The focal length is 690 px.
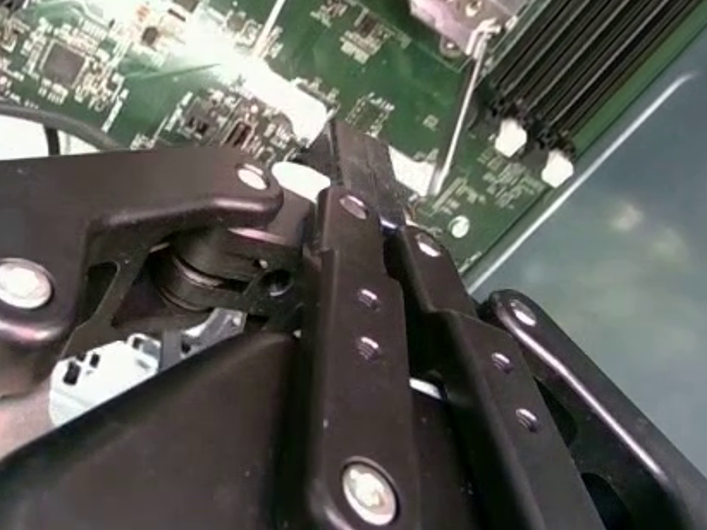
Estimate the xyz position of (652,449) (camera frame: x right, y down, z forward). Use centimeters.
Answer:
(4.4, 2.7, 10.7)

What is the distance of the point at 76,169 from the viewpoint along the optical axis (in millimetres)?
89

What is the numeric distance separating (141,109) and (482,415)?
17.2 cm

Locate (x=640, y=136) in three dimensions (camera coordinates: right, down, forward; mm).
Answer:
(92, -41, 224)

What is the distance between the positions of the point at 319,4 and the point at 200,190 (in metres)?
0.12

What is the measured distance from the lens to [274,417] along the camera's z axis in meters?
0.08

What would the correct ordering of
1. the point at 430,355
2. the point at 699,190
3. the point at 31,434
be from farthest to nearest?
the point at 699,190
the point at 430,355
the point at 31,434

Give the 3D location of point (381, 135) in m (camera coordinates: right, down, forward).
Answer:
(0.009, -0.044, 0.231)

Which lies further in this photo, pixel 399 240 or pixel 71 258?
pixel 399 240

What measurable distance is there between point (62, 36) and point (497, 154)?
14.9cm

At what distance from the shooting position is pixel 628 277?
0.20m

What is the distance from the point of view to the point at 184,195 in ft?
0.32

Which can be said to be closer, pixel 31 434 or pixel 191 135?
pixel 31 434

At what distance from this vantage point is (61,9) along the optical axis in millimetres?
197

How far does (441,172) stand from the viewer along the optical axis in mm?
241

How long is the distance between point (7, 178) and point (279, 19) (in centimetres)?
14.3

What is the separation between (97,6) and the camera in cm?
19.7

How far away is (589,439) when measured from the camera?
11.1 cm

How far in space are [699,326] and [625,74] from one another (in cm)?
8.9

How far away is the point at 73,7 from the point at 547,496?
0.19 meters

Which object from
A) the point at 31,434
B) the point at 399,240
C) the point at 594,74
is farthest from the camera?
the point at 594,74

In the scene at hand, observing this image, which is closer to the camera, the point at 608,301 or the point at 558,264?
the point at 608,301

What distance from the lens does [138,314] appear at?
0.10 meters
